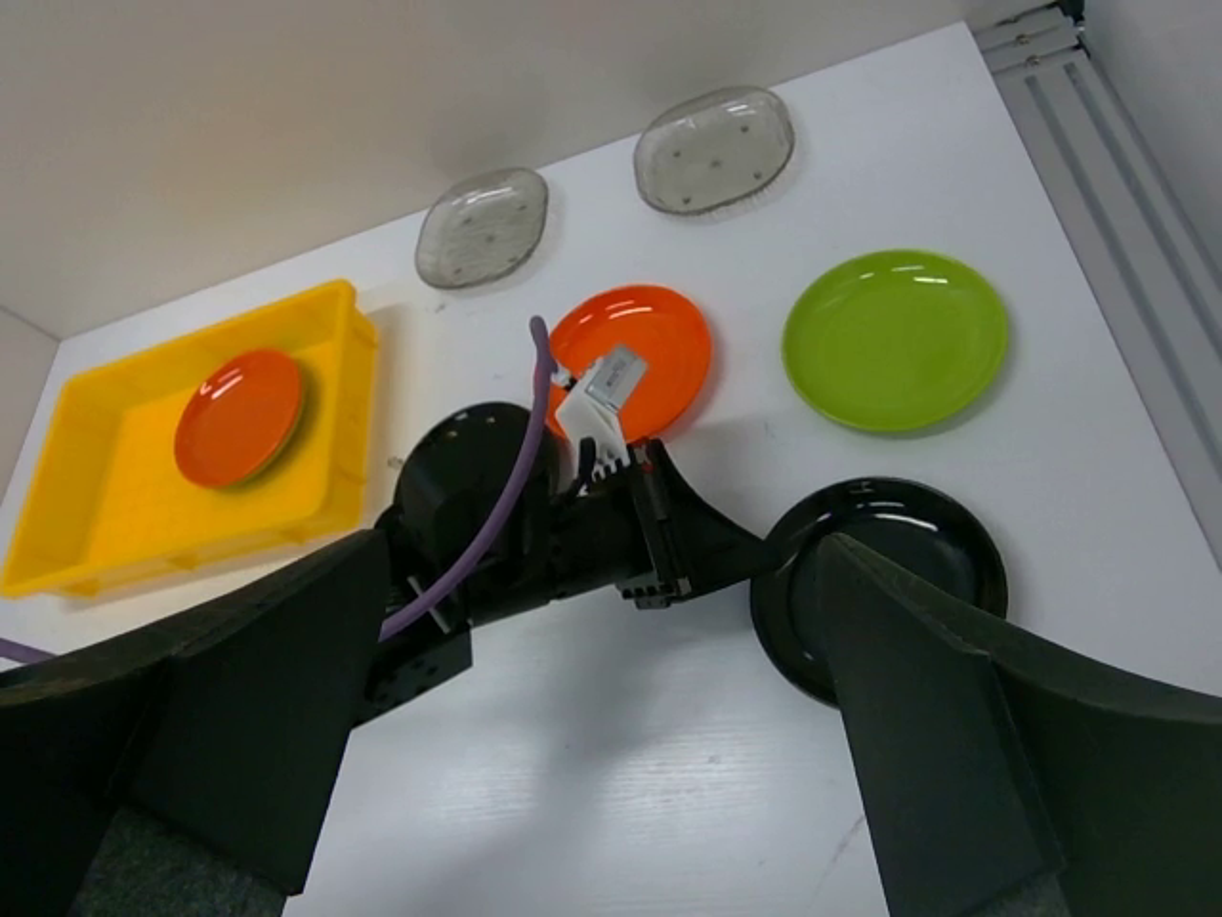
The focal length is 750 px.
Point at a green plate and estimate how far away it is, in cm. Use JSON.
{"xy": [892, 344], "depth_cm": 53.5}
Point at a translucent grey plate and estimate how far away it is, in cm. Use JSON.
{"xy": [718, 148], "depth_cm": 67.9}
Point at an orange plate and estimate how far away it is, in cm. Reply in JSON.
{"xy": [655, 323], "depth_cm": 61.7}
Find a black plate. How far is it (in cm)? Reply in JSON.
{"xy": [905, 520], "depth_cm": 46.9}
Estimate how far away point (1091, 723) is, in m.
0.061
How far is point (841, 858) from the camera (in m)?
0.416
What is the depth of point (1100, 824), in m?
0.060
